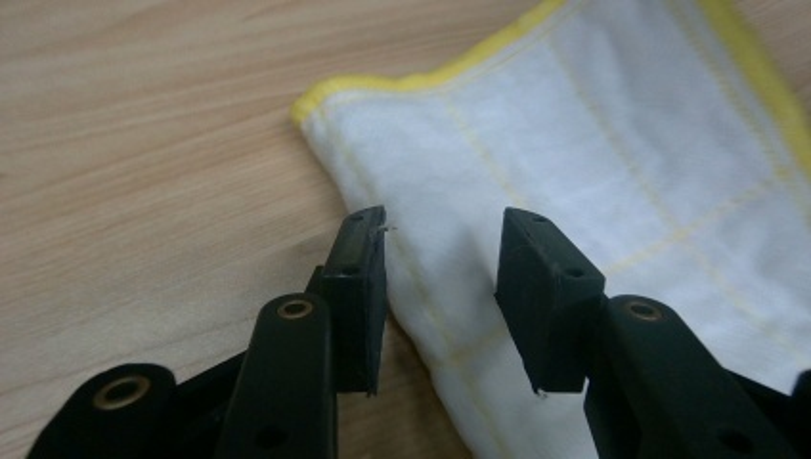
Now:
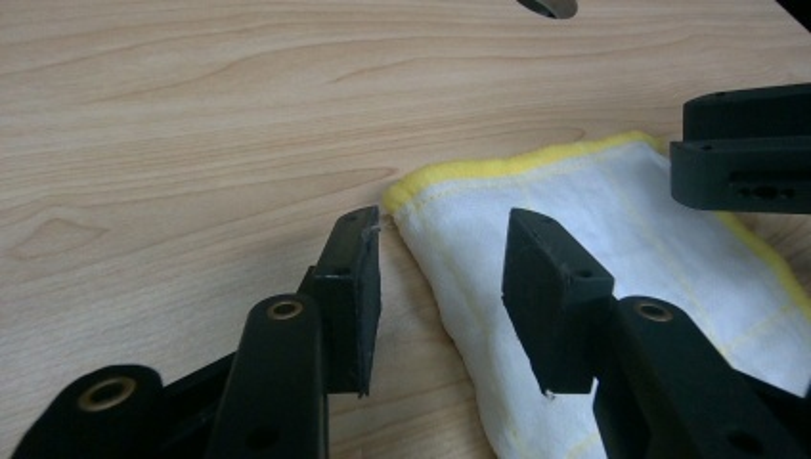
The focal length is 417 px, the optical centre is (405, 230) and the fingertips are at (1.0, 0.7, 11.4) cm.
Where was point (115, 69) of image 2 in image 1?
[19, 29]
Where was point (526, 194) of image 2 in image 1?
[445, 101]
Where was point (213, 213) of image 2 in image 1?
[115, 150]
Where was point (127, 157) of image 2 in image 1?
[28, 108]
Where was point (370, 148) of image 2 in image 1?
[280, 76]
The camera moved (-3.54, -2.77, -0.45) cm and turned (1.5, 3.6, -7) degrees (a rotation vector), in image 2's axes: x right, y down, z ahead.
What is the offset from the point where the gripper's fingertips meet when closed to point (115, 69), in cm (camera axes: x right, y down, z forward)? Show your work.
Match in image 1: (19, 29)
Lens distortion: small
With the camera's turn undone = (19, 29) rotated by (-1.5, -3.6, 7) degrees = (2, -19)
Disparity in x = 2 - 115 = -113 px
Pixels from centre = 2 - 405 = -403 px
Depth = (focal length * move right - pixels from centre * move ahead) / disparity = (417 * (-3.54) - (-403) * (-0.45)) / (-113) = (-1476.18 - 181.35) / (-113) = -1657.53 / (-113) = 14.7 cm
Right of the camera: about -10.4 cm
Down from the camera: about -5.7 cm
Offset = (right, down, depth) - fingertips = (-10.4, -5.7, 14.7) - (1.0, 0.7, 11.4) = (-11.4, -6.4, 3.3) cm
Would closing now pinch that exact spot? no
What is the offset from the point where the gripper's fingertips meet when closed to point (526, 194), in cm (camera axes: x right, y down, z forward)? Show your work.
Match in image 1: (445, 101)
Lens distortion: small
With the camera's turn undone = (445, 101) rotated by (-1.5, -3.6, 7) degrees = (433, 118)
Disparity in x = 433 - 526 = -93 px
Pixels from centre = 433 - 405 = 28 px
Depth = (focal length * move right - pixels from centre * move ahead) / disparity = (417 * (-3.54) - 28 * (-0.45)) / (-93) = (-1476.18 - (-12.6)) / (-93) = -1463.58 / (-93) = 15.7 cm
Right of the camera = (x - centre x) * depth / focal length = (526 - 405) * 15.7 / 417 = 4.6 cm
Down from the camera = (y - centre y) * depth / focal length = (194 - 230) * 15.7 / 417 = -1.4 cm
Offset = (right, down, depth) - fingertips = (4.6, -1.4, 15.7) - (1.0, 0.7, 11.4) = (3.6, -2.1, 4.3) cm
Would closing now pinch that exact spot? no
